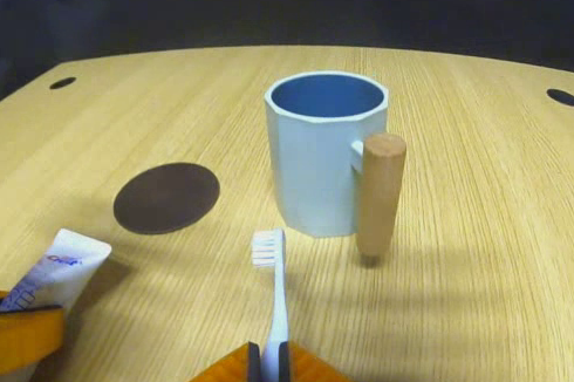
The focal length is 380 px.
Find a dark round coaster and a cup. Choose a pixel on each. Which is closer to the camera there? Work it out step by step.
Dark round coaster: pixel (163, 200), depth ≈ 32.8 cm
Cup: pixel (335, 151), depth ≈ 22.7 cm
Compare the depths: 22.7 < 32.8
Closer to the camera: cup
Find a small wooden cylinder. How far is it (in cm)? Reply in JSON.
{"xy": [382, 171], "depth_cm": 18.9}
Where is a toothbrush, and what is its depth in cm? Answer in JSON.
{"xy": [267, 247], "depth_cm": 19.9}
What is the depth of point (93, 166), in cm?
38.5
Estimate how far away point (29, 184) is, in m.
0.37
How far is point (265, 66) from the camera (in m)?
0.56
